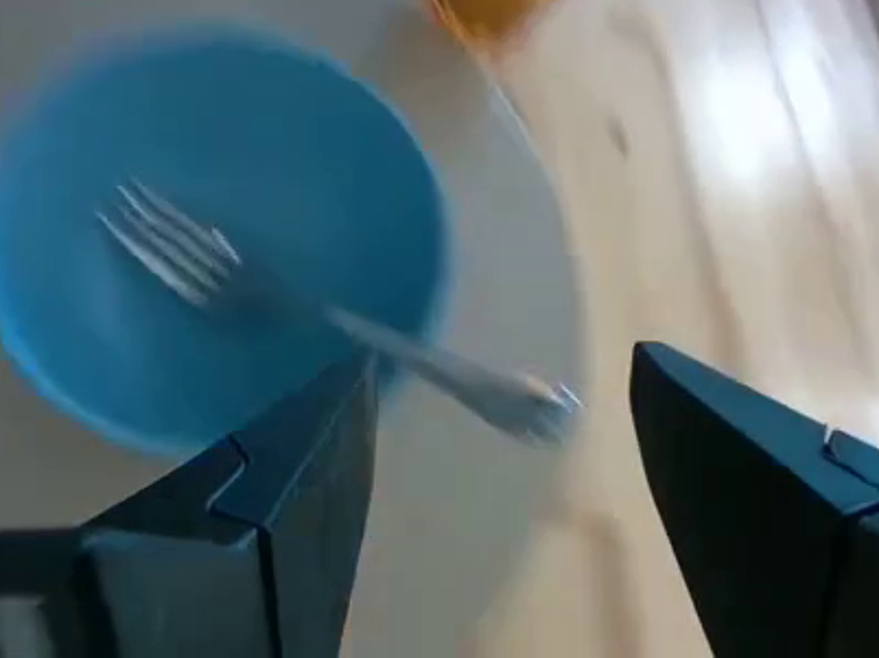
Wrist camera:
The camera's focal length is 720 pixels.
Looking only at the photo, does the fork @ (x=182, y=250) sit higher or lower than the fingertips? higher
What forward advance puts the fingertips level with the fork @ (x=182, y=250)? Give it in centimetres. 17 centimetres
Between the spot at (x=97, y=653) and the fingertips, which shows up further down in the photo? the spot at (x=97, y=653)
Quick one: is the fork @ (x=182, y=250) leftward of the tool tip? yes
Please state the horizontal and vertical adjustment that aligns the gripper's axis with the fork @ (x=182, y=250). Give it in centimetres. left by 12 centimetres, down by 4 centimetres
